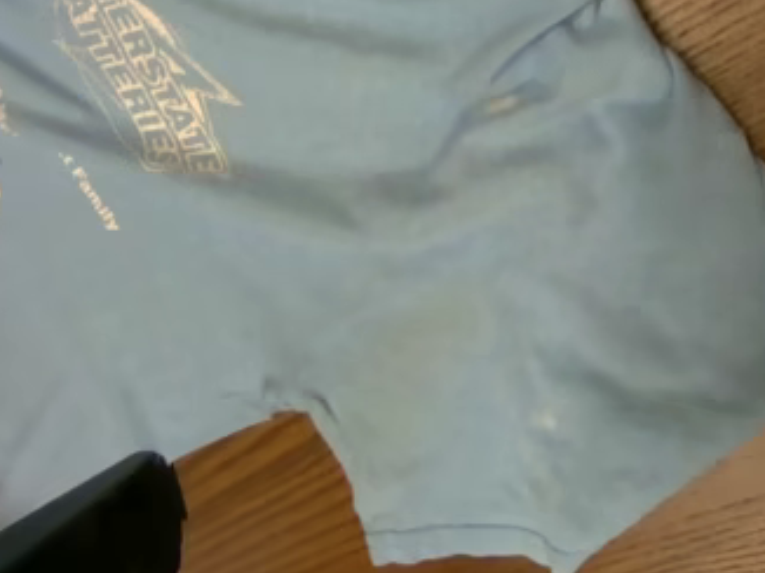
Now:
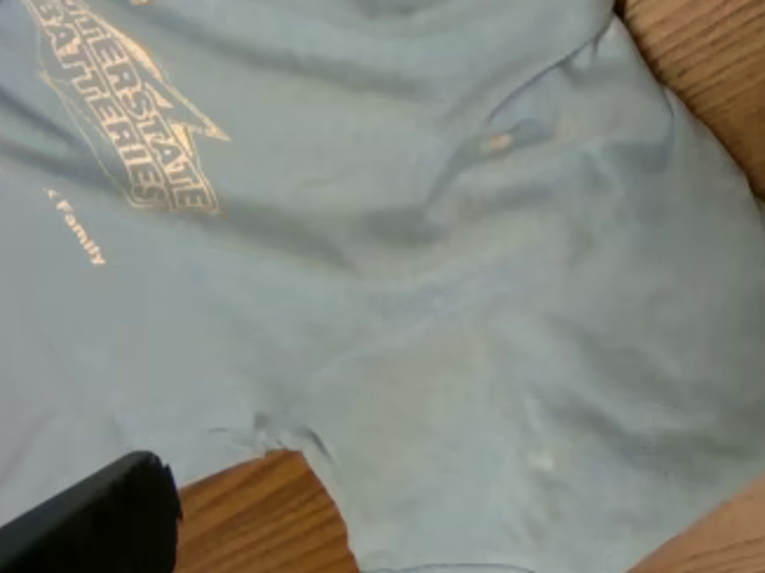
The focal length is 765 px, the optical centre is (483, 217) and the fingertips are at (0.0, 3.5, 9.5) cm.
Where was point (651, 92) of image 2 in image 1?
[651, 51]
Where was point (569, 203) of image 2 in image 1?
[571, 162]
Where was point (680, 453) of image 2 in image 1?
[679, 411]
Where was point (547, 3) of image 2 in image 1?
out of view
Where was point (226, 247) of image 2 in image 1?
[236, 210]
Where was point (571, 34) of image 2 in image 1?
out of view
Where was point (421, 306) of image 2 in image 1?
[427, 267]
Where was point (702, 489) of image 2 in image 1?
[700, 446]
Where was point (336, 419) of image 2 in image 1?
[343, 381]
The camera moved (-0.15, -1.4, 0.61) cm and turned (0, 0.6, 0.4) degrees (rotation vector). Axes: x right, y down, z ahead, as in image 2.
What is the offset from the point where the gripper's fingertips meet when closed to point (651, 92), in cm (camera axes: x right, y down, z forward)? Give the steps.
Same point in image 1: (651, 51)
Lens distortion: small
Without the rotation = (651, 51) rotated by (0, -0.6, -0.4) degrees = (641, 50)
Parallax in y = 50 - 92 = -42 px
Pixels from centre = 50 - 217 = -167 px
Depth = (focal length * move down - pixels from centre * move ahead) / parallax = (765 * (-1.4) - (-167) * 0.61) / (-42) = (-1071 - (-101.87)) / (-42) = -969.13 / (-42) = 23.1 cm
Right of the camera = (x - centre x) * depth / focal length = (651 - 483) * 23.1 / 765 = 5.1 cm
Down from the camera = (y - centre y) * depth / focal length = (92 - 217) * 23.1 / 765 = -3.8 cm
Offset = (right, down, depth) - fingertips = (5.1, -3.8, 23.1) - (0.0, 3.5, 9.5) = (5.1, -7.3, 13.6) cm
Between the fingers? no
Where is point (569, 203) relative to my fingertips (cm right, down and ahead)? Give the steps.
Same point in image 1: (571, 162)
Lens distortion: small
Without the rotation = (571, 162) rotated by (0, -0.6, -0.4) degrees = (563, 161)
Parallax in y = 161 - 203 = -42 px
Pixels from centre = 161 - 217 = -56 px
Depth = (focal length * move down - pixels from centre * move ahead) / parallax = (765 * (-1.4) - (-56) * 0.61) / (-42) = (-1071 - (-34.16)) / (-42) = -1036.84 / (-42) = 24.7 cm
Right of the camera = (x - centre x) * depth / focal length = (569 - 483) * 24.7 / 765 = 2.8 cm
Down from the camera = (y - centre y) * depth / focal length = (203 - 217) * 24.7 / 765 = -0.5 cm
Offset = (right, down, depth) - fingertips = (2.8, -0.5, 24.7) - (0.0, 3.5, 9.5) = (2.8, -4.0, 15.2) cm
Between the fingers? no
